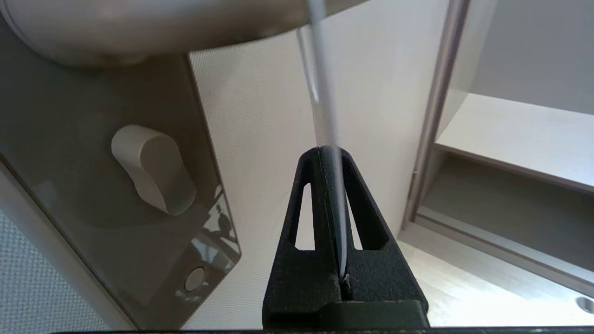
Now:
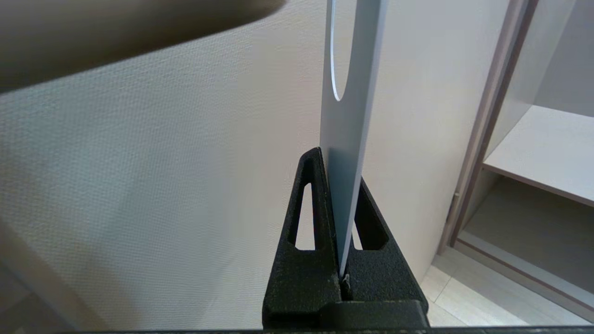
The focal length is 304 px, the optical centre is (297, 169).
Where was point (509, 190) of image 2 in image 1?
[457, 169]
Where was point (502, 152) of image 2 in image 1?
[450, 133]
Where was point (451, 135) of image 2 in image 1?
[410, 118]
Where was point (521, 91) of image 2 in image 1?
[460, 82]
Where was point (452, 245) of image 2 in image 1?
[413, 220]
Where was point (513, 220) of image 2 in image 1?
[462, 194]
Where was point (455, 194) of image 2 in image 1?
[414, 172]
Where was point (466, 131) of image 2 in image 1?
[421, 116]
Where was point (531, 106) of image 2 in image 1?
[468, 94]
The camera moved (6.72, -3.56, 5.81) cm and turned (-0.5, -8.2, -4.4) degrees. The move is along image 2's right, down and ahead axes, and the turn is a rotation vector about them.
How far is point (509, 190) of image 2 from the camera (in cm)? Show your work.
Match in image 1: (457, 169)
Lens distortion: small
Corrected for the turn = (457, 169) rotated by (0.5, 8.2, 4.4) degrees = (517, 181)
Parallax in y = 181 - 190 = -9 px, too small to triangulate
Depth by eye: about 121.5 cm
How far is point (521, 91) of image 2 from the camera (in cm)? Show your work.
Match in image 1: (460, 82)
Lens distortion: small
Corrected for the turn = (460, 82) rotated by (0.5, 8.2, 4.4) degrees = (529, 86)
Parallax in x = 529 - 521 = 8 px, too small to triangulate
Depth by eye: about 90.1 cm
